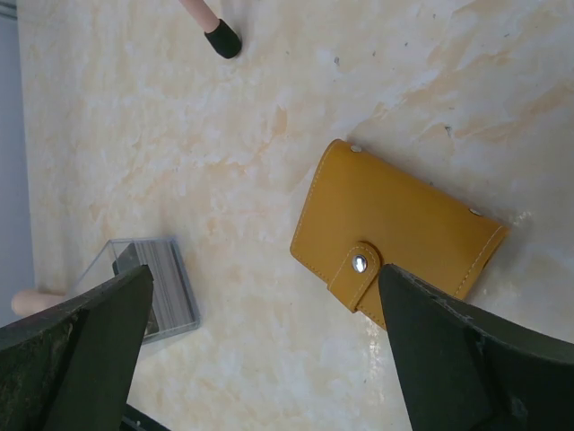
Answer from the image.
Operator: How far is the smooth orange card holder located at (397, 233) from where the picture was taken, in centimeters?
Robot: 20 cm
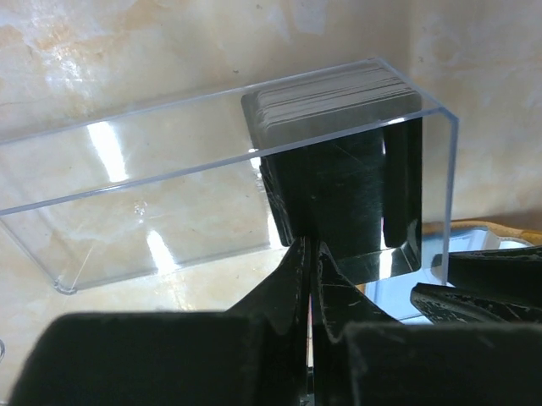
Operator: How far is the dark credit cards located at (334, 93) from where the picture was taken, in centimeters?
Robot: 13 cm
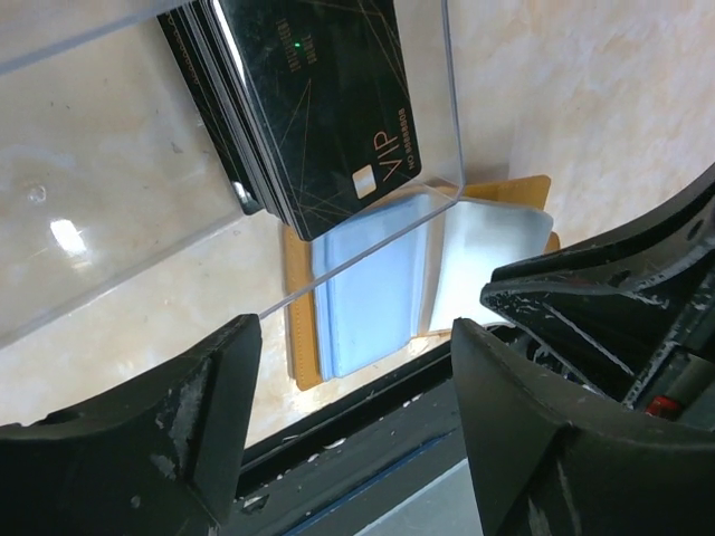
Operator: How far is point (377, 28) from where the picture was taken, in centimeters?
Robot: 15 cm
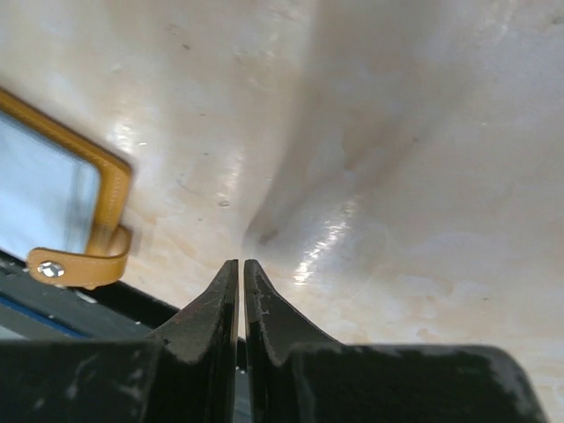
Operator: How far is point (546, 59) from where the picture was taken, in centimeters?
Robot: 9 cm
